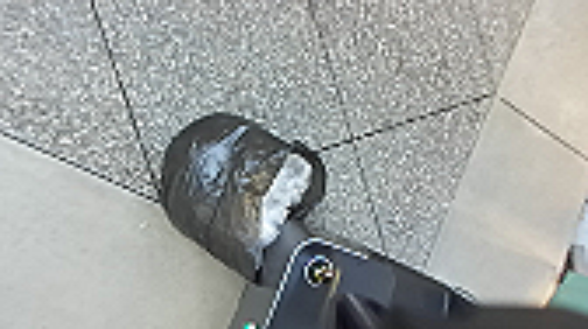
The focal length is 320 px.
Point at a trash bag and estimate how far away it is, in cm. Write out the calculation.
Position in the image: (243, 180)
Opposite edges: (193, 236), (271, 138)
Size in the image = √((271 − 193)² + (236 − 138)²) = 125 px
Actual size ≈ 27.1 cm
Distance = focal length × actual size / size in the image = 320 × 27.1 / 125 = 69.4 cm
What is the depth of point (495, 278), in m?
1.092
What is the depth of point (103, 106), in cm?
78.0
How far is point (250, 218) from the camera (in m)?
0.635
